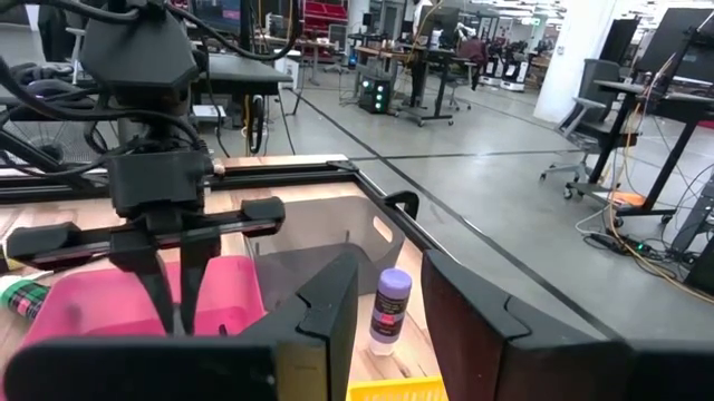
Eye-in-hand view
To aim the TCP right at the purple bottle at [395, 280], is that up or down in the image?
[a] down [b] up
-> a
How far to the side of the end effector does the purple bottle lie?
[a] 2.7 centimetres to the right [b] 2.7 centimetres to the left
-> a
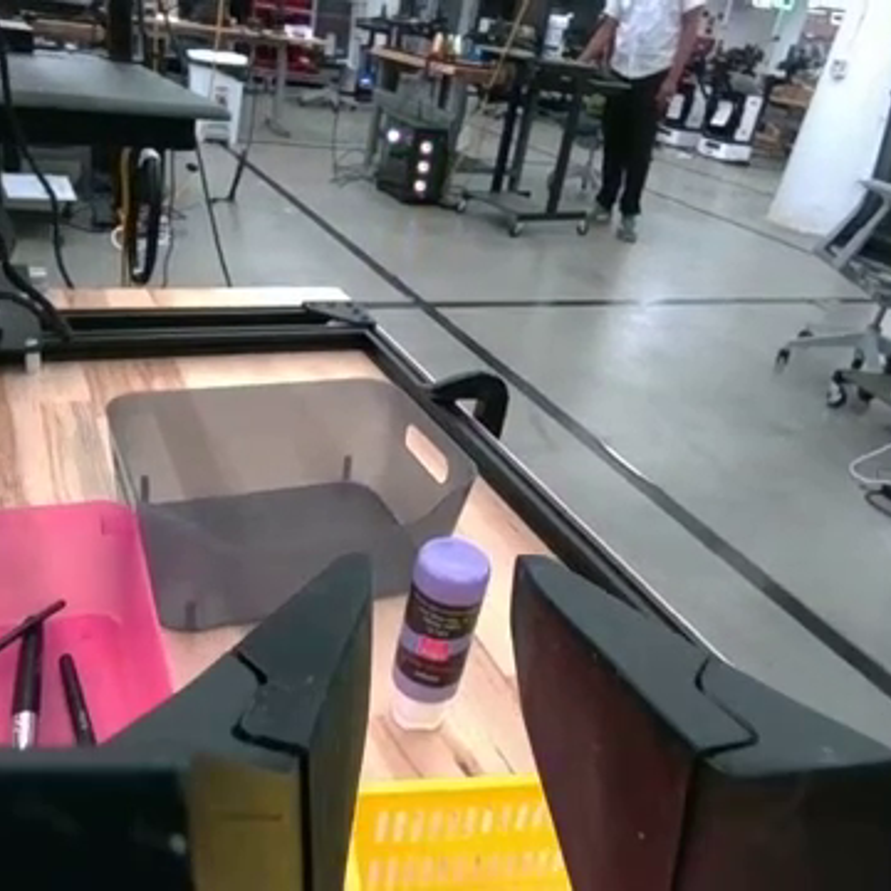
To aim the TCP right at the yellow tray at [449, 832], is that up or down in the image?
[a] down [b] up
-> a
How far to the side of the end effector does the yellow tray lie?
[a] 2.0 centimetres to the right [b] 2.0 centimetres to the left
-> a
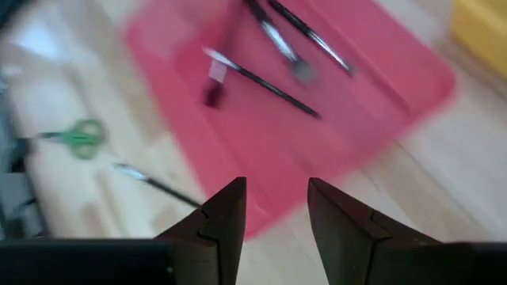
To aim the TCP right at the yellow basket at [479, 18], is that up or down in the image?
[a] down [b] up
-> b
How far to the side of the end effector does the yellow basket lie?
[a] 14.1 centimetres to the right [b] 14.1 centimetres to the left
-> a
